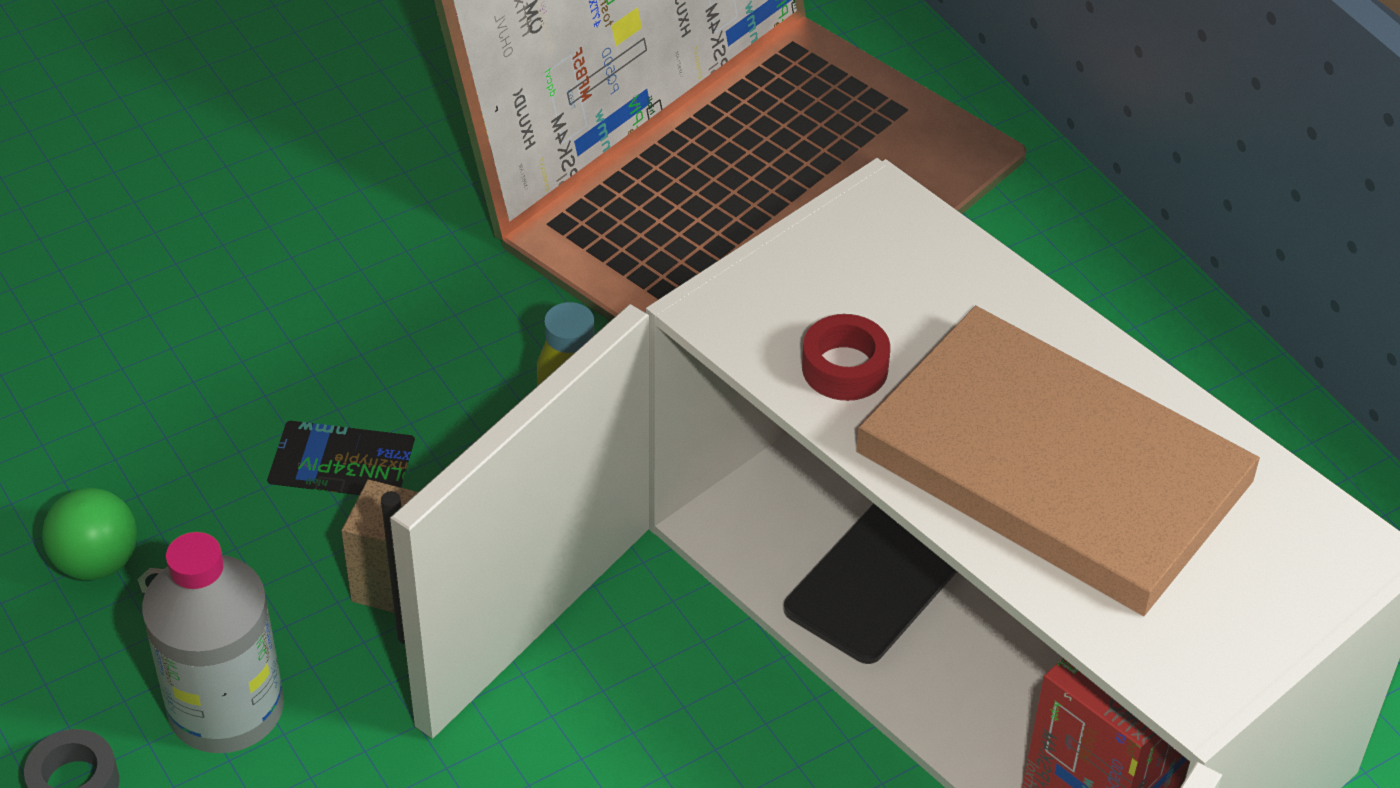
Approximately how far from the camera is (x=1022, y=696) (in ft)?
5.113

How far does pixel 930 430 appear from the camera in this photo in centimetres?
141.2

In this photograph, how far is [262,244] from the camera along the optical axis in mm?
1811

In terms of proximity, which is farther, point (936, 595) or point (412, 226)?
point (412, 226)

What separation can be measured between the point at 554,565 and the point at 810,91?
50.3 centimetres

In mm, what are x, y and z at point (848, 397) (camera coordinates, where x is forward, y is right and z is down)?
(1452, 83, 2)

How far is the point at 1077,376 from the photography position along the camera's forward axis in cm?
143.9

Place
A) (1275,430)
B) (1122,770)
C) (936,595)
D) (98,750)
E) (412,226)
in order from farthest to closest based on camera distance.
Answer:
1. (412,226)
2. (1275,430)
3. (936,595)
4. (98,750)
5. (1122,770)

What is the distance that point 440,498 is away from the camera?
1.404 m

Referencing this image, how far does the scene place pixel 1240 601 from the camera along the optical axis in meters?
1.366

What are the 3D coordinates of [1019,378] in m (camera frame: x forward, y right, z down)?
(1.438, 0.176, -0.009)

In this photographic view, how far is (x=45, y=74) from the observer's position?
192.4 centimetres

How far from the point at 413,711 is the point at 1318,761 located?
520mm

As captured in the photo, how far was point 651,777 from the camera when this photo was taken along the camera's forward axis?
5.006ft

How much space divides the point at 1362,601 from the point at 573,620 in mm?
486

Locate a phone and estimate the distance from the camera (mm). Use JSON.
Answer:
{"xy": [868, 587], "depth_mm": 1600}

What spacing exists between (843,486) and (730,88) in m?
0.378

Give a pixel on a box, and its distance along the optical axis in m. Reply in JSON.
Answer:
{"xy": [1058, 458], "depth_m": 1.400}

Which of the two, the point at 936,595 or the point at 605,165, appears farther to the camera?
the point at 605,165
